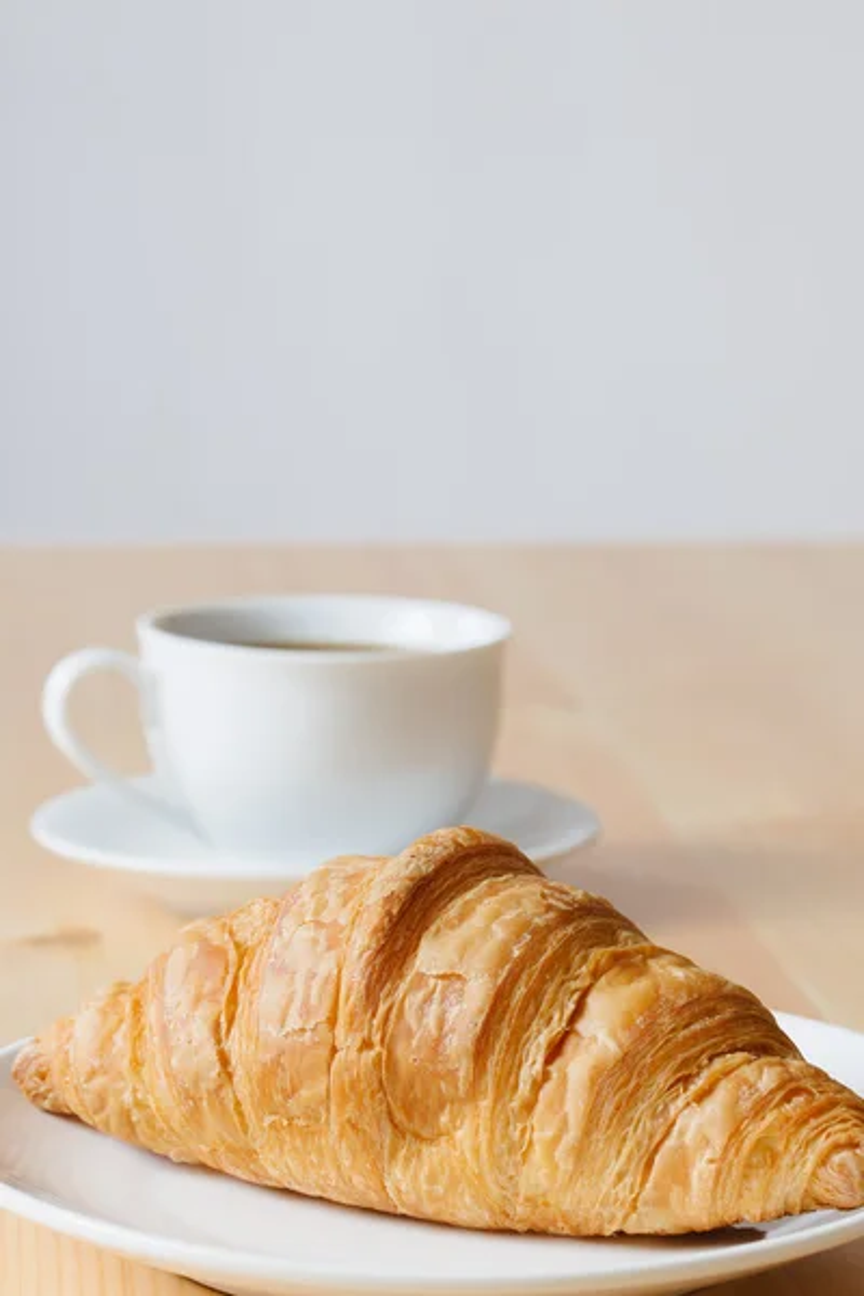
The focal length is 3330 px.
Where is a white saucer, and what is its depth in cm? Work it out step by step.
Position in the image: (243, 880)
Opposite edges: (44, 845), (597, 828)
Size in the image = √((597 − 44)² + (845 − 828)²) = 553 px
Physical size ≈ 14.1 cm
Depth = focal length × physical size / size in the image = 3330 × 14.1 / 553 = 84.9 cm
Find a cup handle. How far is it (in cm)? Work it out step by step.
Position in the image: (74, 741)
Opposite edges: (63, 657), (186, 830)
Size in the image = √((186 − 63)² + (830 − 657)²) = 212 px
Physical size ≈ 5.6 cm
Depth = focal length × physical size / size in the image = 3330 × 5.6 / 212 = 88.0 cm
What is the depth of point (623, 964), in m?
0.623
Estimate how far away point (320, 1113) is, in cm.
61.9
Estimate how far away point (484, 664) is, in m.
0.849
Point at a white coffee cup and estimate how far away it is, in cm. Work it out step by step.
Position in the image: (303, 720)
Opposite edges: (48, 724), (497, 716)
Size in the image = √((497 − 48)² + (724 − 716)²) = 449 px
Physical size ≈ 11.3 cm
Depth = focal length × physical size / size in the image = 3330 × 11.3 / 449 = 83.8 cm
